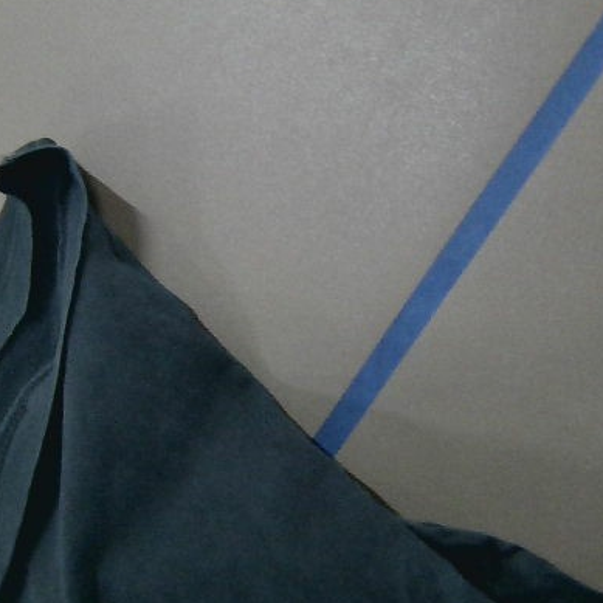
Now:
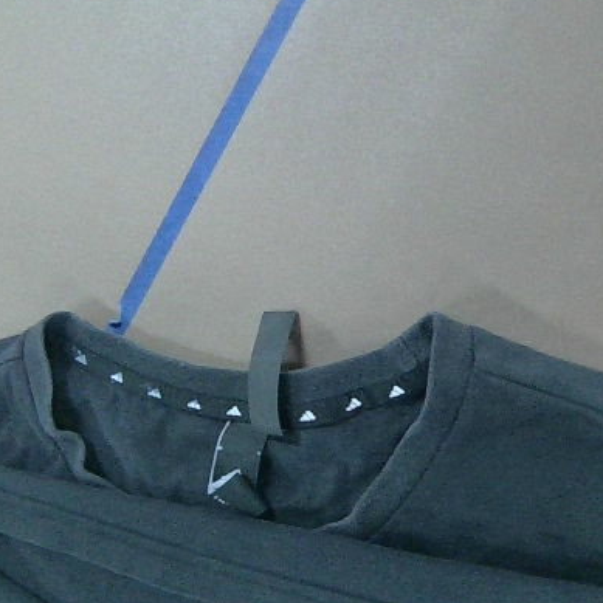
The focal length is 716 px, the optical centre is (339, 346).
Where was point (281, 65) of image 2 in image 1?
[436, 334]
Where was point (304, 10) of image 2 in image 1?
[473, 265]
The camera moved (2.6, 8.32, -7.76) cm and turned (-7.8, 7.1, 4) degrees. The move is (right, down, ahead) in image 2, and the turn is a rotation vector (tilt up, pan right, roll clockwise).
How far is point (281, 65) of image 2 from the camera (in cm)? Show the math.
In image 1: (436, 334)
Lens distortion: small
With the camera's turn undone = (436, 334) rotated by (7.8, -7.1, -4) degrees = (343, 232)
Parallax in y = 232 - 65 = 167 px
Pixels from centre = 232 - 346 = -114 px
Depth = (focal length * move down - pixels from centre * move ahead) / parallax = (716 * 8.32 - (-114) * (-7.76)) / 167 = (5957.12 - 884.64) / 167 = 5072.48 / 167 = 30.4 cm
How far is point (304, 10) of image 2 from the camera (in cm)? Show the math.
In image 1: (473, 265)
Lens distortion: small
With the camera's turn undone = (473, 265) rotated by (7.8, -7.1, -4) degrees = (376, 160)
Parallax in y = 160 - 10 = 150 px
Pixels from centre = 160 - 346 = -186 px
Depth = (focal length * move down - pixels from centre * move ahead) / parallax = (716 * 8.32 - (-186) * (-7.76)) / 150 = (5957.12 - 1443.36) / 150 = 4513.76 / 150 = 30.1 cm
